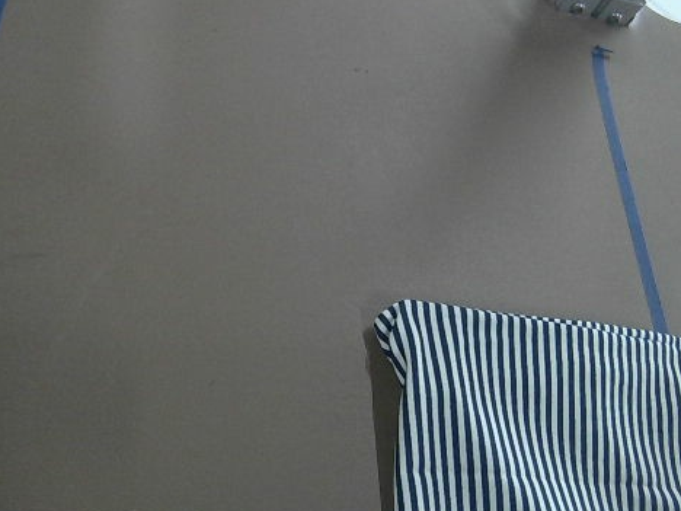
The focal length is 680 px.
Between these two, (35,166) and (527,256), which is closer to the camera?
(35,166)

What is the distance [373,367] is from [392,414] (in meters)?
0.025

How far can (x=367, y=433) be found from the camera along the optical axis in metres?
0.322

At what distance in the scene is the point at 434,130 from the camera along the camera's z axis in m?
0.426

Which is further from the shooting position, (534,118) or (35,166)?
(534,118)

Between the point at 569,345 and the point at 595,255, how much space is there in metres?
0.079

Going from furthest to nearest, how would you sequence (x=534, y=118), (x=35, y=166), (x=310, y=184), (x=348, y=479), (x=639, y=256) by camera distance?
(x=534, y=118) → (x=639, y=256) → (x=310, y=184) → (x=35, y=166) → (x=348, y=479)

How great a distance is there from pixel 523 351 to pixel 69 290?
0.229 metres

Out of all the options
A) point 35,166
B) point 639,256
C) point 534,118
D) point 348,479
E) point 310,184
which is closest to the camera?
point 348,479

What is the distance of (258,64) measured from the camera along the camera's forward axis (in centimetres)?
40.9

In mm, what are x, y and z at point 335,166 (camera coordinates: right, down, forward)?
(-3, -51, 390)

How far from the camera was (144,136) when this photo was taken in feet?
1.187

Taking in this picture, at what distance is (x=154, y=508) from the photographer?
0.278 m

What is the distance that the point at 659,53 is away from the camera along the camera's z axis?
0.533 meters

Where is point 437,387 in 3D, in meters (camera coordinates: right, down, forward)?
(0.047, 0.065, 0.332)

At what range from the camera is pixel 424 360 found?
336 mm

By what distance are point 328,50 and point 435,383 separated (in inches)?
8.78

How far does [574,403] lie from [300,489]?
0.502 ft

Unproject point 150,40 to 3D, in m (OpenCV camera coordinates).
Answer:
(-0.110, -0.125, 0.393)

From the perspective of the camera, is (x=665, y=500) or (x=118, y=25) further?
(x=118, y=25)

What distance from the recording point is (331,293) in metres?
0.351

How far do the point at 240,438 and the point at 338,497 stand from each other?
0.051 meters

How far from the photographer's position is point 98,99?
1.193ft
